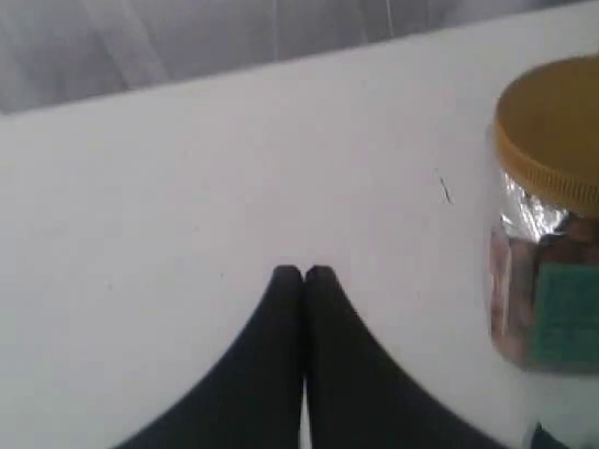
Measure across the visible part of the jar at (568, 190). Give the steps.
True size ≈ 15.9 cm
Opposite edges: (568, 59), (568, 369)
Size in pixels = 369 - 59 = 310 px
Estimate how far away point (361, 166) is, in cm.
46.3
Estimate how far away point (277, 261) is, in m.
0.401
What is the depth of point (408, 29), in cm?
65.9
